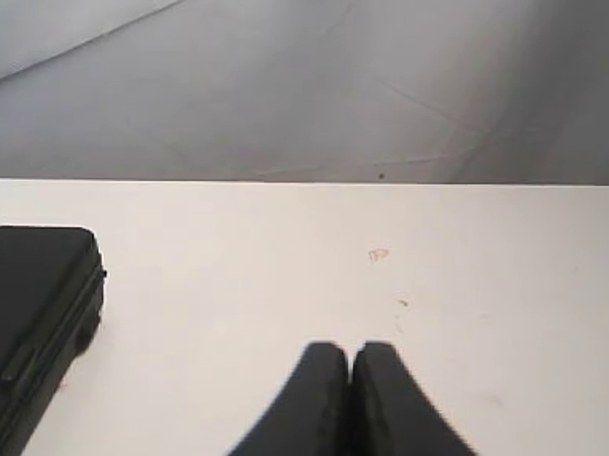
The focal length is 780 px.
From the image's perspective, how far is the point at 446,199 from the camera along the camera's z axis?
27.13 inches

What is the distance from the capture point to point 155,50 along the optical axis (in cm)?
95.7

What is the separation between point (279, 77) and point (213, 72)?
0.263ft

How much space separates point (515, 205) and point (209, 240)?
0.881 ft

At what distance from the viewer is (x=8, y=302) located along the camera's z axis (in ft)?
1.394

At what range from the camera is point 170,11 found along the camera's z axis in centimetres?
93.7

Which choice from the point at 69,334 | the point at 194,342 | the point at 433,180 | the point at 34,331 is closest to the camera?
the point at 34,331

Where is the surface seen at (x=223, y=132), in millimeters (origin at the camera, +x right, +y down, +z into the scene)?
(-103, -122, 1006)

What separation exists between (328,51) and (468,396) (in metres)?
0.602

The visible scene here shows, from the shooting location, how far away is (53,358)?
0.419m

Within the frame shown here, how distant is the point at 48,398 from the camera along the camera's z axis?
0.425 meters

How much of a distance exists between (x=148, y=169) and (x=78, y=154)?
88mm

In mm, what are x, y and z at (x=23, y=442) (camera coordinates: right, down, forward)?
(-138, 106, 396)

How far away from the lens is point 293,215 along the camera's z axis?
0.662 meters

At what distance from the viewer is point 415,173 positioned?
103.5cm

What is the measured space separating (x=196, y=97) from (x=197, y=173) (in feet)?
0.338

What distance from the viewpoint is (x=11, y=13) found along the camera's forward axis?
0.930m

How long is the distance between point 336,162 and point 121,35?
1.009 ft

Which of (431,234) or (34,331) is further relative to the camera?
(431,234)

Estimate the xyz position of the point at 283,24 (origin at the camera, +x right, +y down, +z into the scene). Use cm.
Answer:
(-2.5, -24.6, 94.7)

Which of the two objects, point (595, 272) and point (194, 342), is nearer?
point (194, 342)

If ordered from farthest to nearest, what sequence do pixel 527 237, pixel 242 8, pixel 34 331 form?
pixel 242 8
pixel 527 237
pixel 34 331

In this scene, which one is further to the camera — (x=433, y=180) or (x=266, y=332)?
(x=433, y=180)
